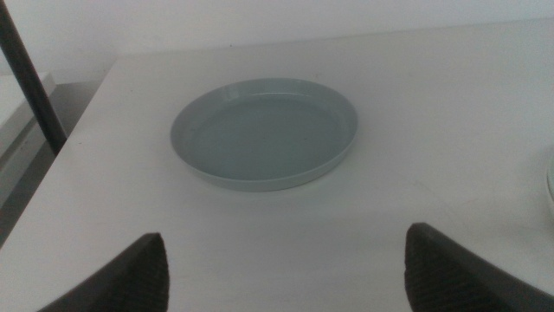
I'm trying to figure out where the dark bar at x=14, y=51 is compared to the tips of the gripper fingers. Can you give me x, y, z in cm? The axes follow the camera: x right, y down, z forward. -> (-25.0, -12.9, 24.9)
